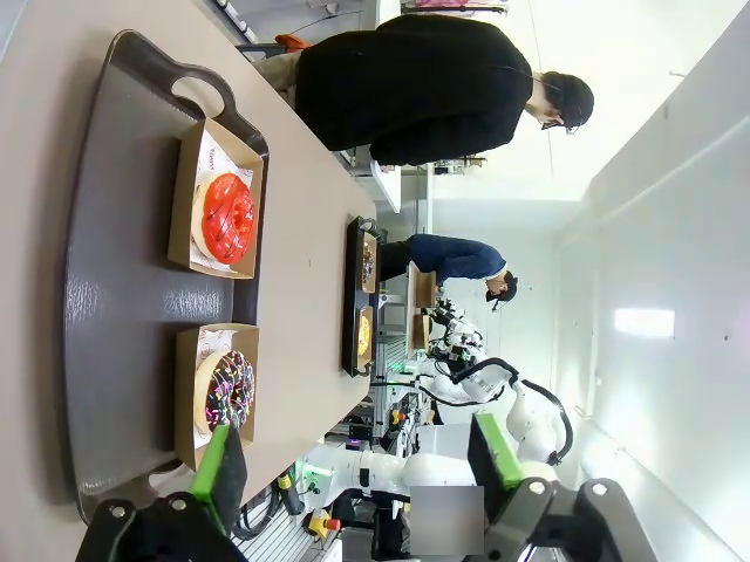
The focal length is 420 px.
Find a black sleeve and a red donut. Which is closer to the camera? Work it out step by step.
Black sleeve: at (459, 135), depth ≈ 98.9 cm
Red donut: at (223, 228), depth ≈ 40.5 cm
Compare the depths: 40.5 < 98.9
Answer: red donut
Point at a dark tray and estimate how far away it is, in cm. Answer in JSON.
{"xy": [129, 301], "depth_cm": 32.2}
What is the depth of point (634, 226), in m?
2.958
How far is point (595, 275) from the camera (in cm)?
394.0
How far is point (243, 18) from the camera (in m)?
1.997
